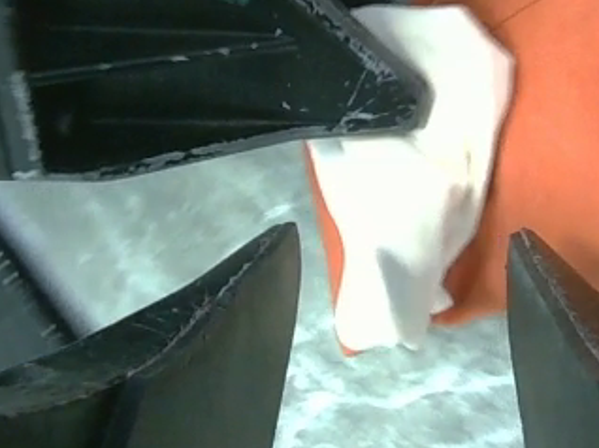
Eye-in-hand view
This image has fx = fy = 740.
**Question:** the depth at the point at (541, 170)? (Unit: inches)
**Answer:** Approx. 6.5 in

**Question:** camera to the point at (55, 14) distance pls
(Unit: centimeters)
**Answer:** Approx. 13.4 cm

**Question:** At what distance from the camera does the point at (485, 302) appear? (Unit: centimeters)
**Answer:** Approx. 18.2 cm

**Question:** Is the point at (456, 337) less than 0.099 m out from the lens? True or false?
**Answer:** False

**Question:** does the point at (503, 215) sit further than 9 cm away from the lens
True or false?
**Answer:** True

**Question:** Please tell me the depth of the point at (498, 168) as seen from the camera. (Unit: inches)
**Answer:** Approx. 6.7 in

